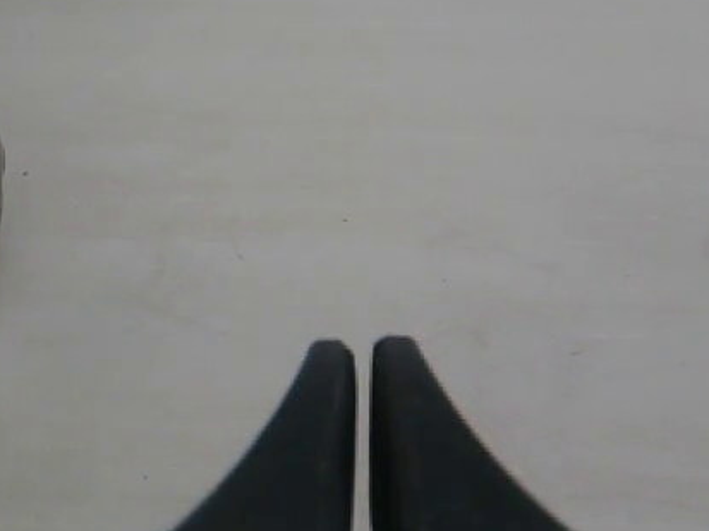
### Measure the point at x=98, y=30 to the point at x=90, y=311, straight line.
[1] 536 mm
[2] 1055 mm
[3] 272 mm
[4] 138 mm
3

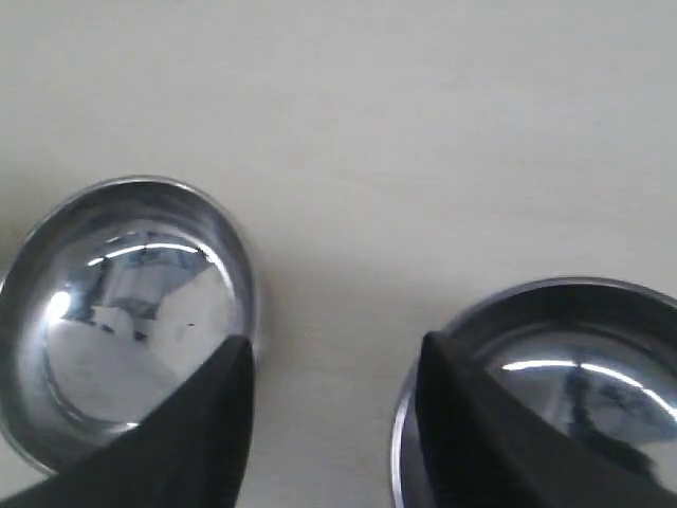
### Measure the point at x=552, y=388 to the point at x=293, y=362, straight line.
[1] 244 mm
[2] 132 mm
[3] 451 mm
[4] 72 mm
2

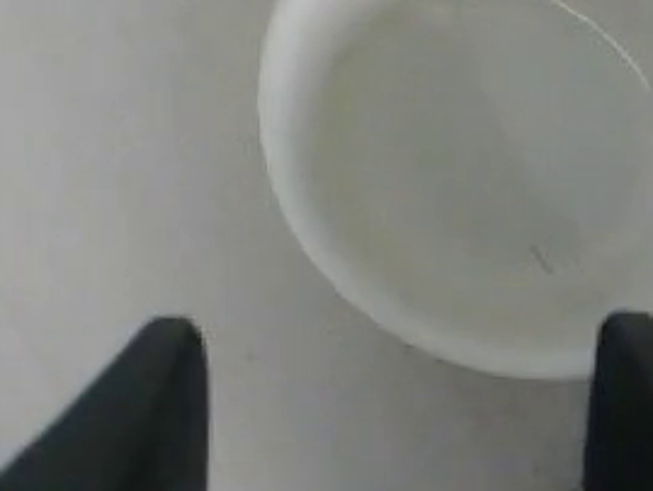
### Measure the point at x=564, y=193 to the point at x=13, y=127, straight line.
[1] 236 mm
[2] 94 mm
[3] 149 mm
3

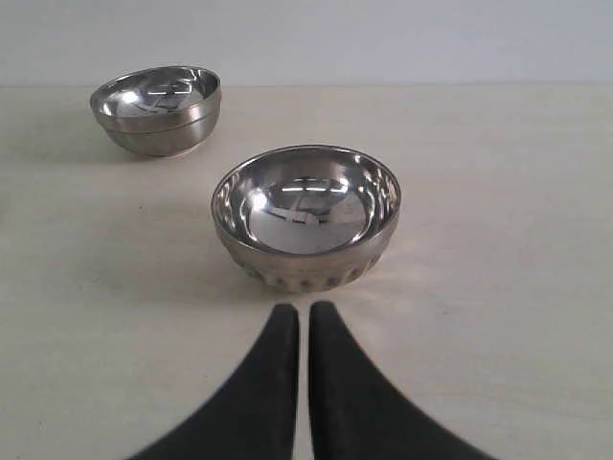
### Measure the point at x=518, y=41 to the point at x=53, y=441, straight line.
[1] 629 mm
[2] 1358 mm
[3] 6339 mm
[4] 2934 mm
1

